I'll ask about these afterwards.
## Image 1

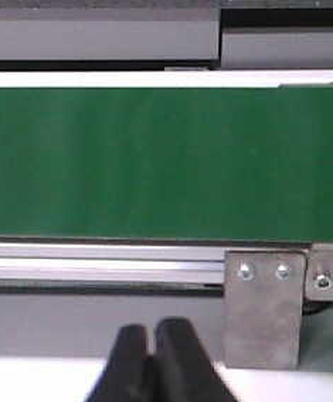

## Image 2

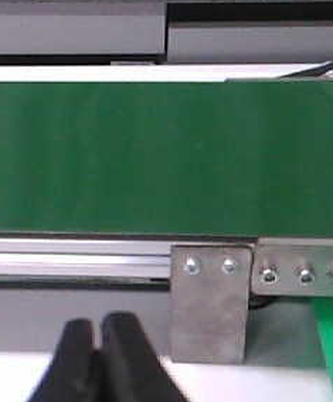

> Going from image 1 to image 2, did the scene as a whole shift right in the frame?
no
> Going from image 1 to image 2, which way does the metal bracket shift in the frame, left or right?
left
